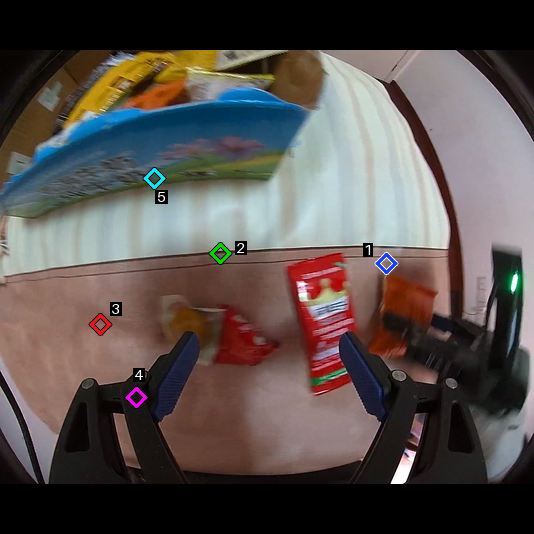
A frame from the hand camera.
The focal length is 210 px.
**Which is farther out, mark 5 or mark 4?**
mark 5

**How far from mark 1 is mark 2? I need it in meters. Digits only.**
0.185

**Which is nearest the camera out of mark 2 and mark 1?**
mark 2

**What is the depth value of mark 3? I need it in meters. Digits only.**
0.156

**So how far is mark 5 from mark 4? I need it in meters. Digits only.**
0.162

